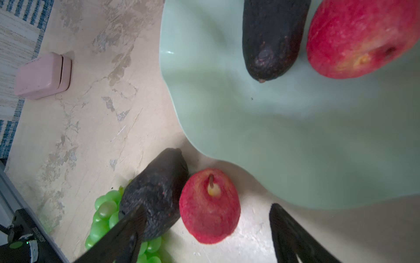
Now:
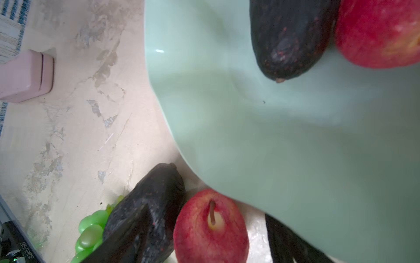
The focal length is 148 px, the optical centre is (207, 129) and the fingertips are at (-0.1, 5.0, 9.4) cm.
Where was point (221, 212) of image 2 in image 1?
[218, 183]
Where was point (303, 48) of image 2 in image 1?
[276, 57]
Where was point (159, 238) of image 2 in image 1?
[167, 205]
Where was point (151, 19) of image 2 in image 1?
[166, 25]
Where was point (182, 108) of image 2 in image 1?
[188, 97]
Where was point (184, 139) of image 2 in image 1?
[190, 121]
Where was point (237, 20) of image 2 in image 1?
[232, 33]
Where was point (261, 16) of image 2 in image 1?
[248, 32]
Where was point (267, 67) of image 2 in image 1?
[251, 70]
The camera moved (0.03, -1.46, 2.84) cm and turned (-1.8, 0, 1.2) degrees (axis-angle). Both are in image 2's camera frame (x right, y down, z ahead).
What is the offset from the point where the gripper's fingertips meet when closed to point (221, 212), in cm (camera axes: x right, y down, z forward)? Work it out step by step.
In image 1: (218, 183)
Lens distortion: small
Corrected for the turn = (218, 183) rotated by (1.8, 0, -1.2) degrees = (219, 178)
Shift in y = 178 - 212 = -34 px
Pixels from centre = 178 - 129 = 49 px
Depth = (focal length * move down - pixels from centre * move ahead) / shift = (148 * (-1.46) - 49 * 2.84) / (-34) = (-216.08 - 139.16) / (-34) = -355.24 / (-34) = 10.4 cm
Right of the camera ~ 1.0 cm
Down from the camera ~ 5.5 cm
From the fingertips = (right, down, depth) - fingertips = (1.0, 5.5, 10.4) - (-0.1, 5.0, 9.4) = (1.1, 0.5, 1.0) cm
Between the fingers? maybe
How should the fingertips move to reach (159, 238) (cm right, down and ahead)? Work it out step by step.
In image 1: (167, 205)
Lens distortion: small
Corrected for the turn = (167, 205) rotated by (1.8, 0, -1.2) degrees = (169, 200)
Shift in y = 200 - 238 = -38 px
Pixels from centre = 200 - 129 = 71 px
Depth = (focal length * move down - pixels from centre * move ahead) / shift = (148 * (-1.46) - 71 * 2.84) / (-38) = (-216.08 - 201.64) / (-38) = -417.72 / (-38) = 11.0 cm
Right of the camera ~ -3.6 cm
Down from the camera ~ 7.6 cm
From the fingertips = (right, down, depth) - fingertips = (-3.6, 7.6, 11.0) - (-0.1, 5.0, 9.4) = (-3.5, 2.6, 1.6) cm
Between the fingers? no
